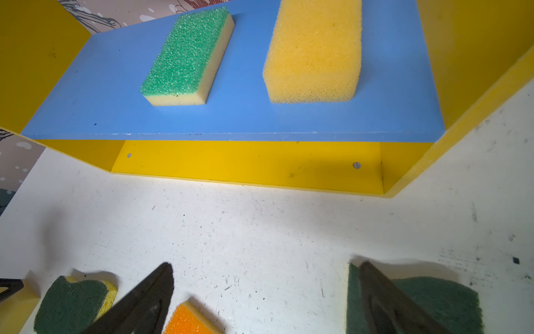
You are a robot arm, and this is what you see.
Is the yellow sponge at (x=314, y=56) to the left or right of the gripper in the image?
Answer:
right
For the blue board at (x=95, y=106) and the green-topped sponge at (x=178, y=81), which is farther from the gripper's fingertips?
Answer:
blue board
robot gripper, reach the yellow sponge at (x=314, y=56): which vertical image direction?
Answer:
up
